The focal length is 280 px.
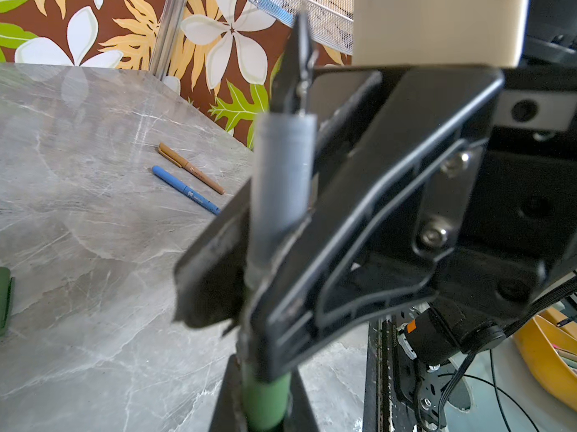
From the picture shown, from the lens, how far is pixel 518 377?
599 mm

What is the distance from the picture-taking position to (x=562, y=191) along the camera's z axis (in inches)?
3.29

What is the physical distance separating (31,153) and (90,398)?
28.9 centimetres

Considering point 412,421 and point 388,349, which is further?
point 388,349

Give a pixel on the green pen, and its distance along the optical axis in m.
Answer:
(265,403), 0.064 m

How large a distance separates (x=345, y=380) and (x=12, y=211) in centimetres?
40.8

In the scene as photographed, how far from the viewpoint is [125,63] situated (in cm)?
62.6

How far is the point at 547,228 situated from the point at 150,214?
37.2cm

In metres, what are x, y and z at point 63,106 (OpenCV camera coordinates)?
(-0.359, -0.163, 0.409)

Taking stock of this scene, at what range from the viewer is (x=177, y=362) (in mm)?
251

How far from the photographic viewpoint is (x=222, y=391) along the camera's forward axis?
0.075 meters

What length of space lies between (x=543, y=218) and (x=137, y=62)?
0.811 meters

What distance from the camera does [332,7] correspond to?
57.3 cm

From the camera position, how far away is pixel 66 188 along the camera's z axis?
0.310 m

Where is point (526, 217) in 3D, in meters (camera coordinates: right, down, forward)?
(0.068, 0.000, 0.089)

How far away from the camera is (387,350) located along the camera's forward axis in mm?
430

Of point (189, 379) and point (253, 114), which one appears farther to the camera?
point (253, 114)
